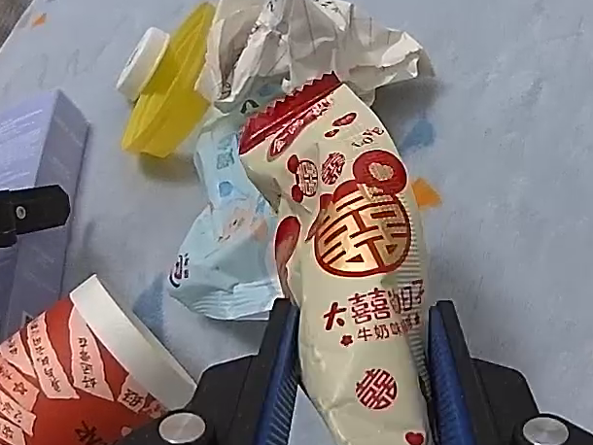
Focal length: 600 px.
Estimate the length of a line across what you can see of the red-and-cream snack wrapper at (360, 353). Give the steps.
Actual span ≈ 2.3 cm
Opposite edges: (301, 370), (425, 336)
Apparent span = √((425 − 301)² + (370 − 336)²) = 129 px
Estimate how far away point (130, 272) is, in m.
0.238
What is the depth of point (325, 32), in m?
0.201
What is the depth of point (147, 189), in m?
0.262
